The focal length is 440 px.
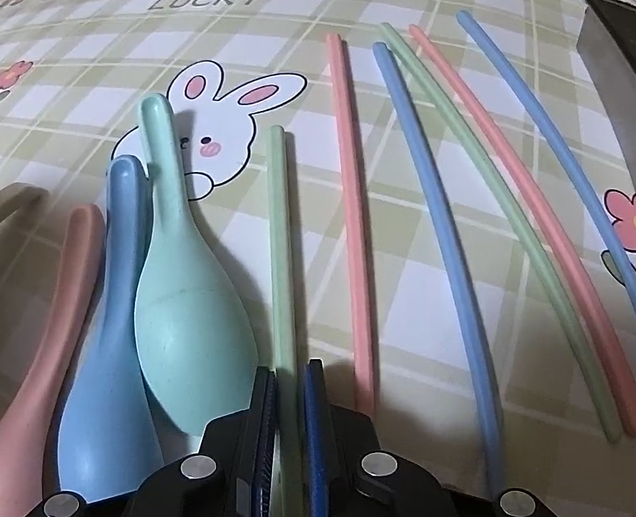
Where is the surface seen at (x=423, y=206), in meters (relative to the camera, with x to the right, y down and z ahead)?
(0.039, -0.019, 0.160)

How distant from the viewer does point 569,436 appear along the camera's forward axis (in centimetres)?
11.2

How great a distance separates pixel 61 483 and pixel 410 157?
0.561 feet

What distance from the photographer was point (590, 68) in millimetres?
202

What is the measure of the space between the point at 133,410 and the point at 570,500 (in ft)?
0.437

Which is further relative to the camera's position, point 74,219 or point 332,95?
point 332,95

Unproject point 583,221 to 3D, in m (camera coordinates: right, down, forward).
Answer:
(0.106, -0.016, 0.152)

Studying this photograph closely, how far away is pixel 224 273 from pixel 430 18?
0.679ft

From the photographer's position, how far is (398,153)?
0.174 metres

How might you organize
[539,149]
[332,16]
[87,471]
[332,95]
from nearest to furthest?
[87,471]
[539,149]
[332,95]
[332,16]

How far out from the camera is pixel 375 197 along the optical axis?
0.163 m

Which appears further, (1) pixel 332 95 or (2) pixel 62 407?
(1) pixel 332 95

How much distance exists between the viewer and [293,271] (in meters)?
0.148

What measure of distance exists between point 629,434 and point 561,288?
0.057 metres

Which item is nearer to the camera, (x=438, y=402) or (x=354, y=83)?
(x=438, y=402)

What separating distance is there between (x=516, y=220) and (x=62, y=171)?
0.667ft

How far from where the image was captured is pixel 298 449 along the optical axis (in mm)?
116

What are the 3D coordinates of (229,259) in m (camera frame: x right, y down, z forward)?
(-0.031, 0.000, 0.152)

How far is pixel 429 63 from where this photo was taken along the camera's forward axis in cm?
20.9

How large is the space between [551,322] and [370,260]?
0.217 ft

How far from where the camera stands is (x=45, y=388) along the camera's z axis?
4.82 inches

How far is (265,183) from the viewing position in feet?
0.558

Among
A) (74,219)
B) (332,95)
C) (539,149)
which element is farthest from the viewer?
(332,95)
